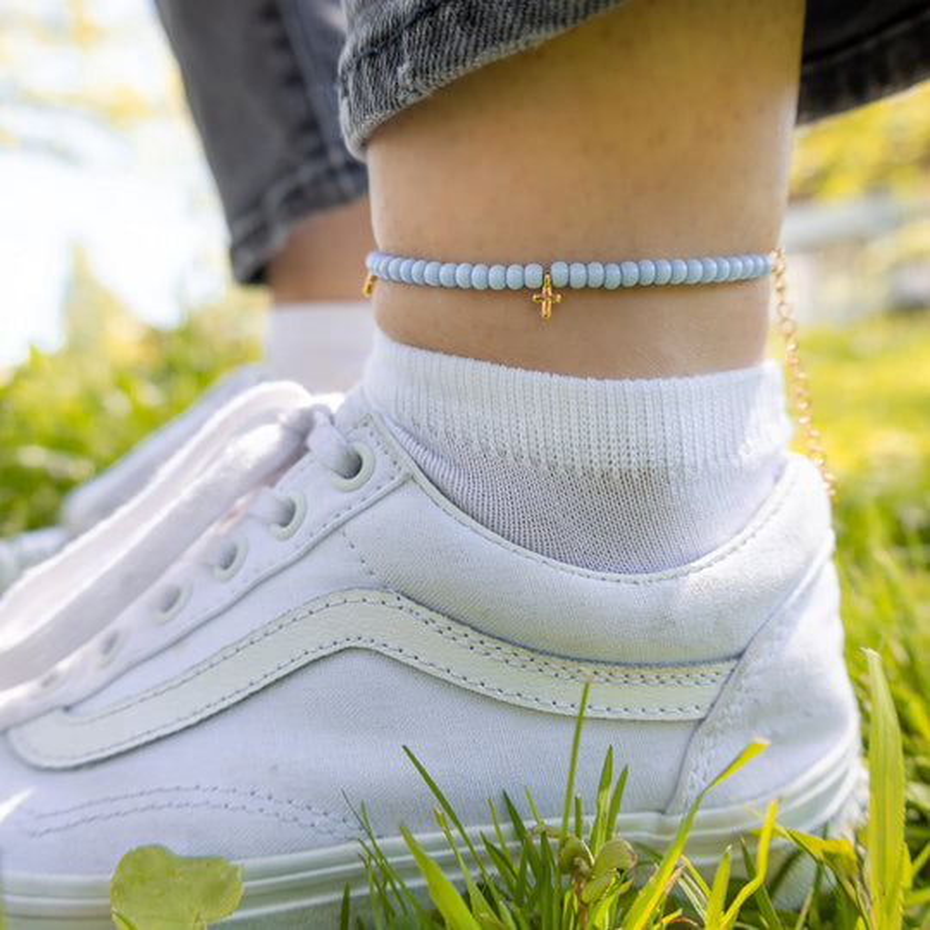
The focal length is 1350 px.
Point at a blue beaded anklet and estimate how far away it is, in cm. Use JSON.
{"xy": [565, 272], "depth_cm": 25.4}
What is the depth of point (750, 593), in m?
0.270
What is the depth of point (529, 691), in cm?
26.6
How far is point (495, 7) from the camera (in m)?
0.235
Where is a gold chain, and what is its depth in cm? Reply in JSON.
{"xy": [798, 372], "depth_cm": 31.5}
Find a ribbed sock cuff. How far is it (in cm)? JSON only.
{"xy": [581, 412], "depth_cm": 26.1}
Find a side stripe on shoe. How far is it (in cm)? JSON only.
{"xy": [381, 638], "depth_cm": 26.7}
